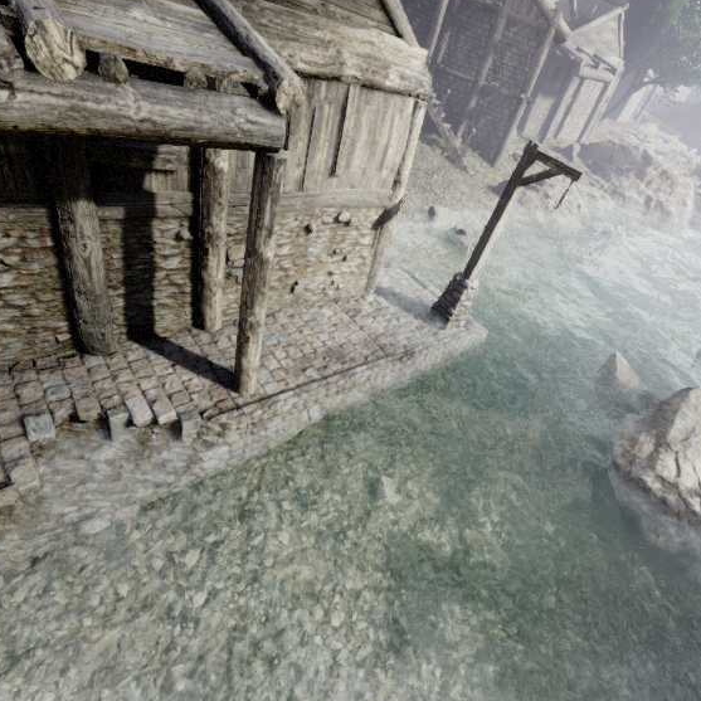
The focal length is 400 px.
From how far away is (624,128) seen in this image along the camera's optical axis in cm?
4106

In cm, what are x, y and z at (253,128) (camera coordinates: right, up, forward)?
(-113, 262, 481)

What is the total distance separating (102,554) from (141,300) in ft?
14.4

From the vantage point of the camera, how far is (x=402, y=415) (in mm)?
10037

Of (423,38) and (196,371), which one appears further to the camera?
(423,38)

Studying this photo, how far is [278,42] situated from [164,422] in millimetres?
6513

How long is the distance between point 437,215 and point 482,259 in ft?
23.6

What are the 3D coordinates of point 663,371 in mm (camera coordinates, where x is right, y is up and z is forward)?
(11811, -811, 14642)

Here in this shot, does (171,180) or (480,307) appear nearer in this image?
(171,180)

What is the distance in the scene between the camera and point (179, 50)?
4.26 metres

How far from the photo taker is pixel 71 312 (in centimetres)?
724

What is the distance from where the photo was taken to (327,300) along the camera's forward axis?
11243mm

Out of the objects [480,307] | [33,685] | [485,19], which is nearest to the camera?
[33,685]

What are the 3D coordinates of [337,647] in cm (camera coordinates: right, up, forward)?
(-18, -465, 634)

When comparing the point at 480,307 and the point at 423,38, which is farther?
the point at 423,38

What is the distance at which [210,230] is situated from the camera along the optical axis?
7.49m

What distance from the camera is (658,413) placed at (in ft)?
34.3

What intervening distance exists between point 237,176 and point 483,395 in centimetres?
830

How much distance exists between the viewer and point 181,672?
227 inches

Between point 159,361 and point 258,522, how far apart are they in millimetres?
3637

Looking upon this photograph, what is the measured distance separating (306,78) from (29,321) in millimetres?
6252

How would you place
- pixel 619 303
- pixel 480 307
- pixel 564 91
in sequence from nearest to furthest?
1. pixel 480 307
2. pixel 619 303
3. pixel 564 91

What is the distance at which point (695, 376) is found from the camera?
14394 millimetres
